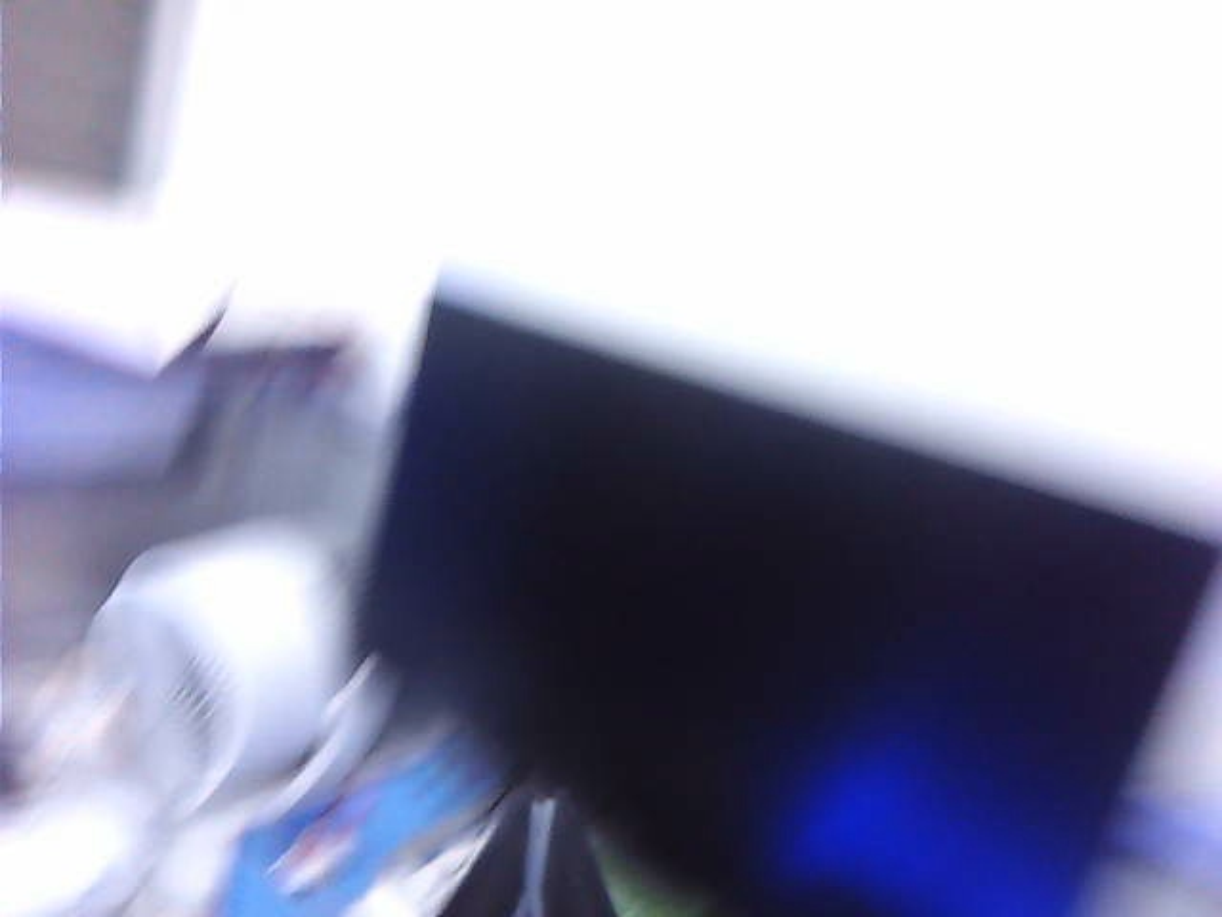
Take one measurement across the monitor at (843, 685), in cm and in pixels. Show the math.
Physical size ≈ 50.0 cm
Endpoints: (380, 539), (1125, 774)
Size in pixels = √((1125 - 380)² + (774 - 539)²) = 781 px
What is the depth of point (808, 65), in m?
0.618
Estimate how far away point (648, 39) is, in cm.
68.8
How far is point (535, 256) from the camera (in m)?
0.764
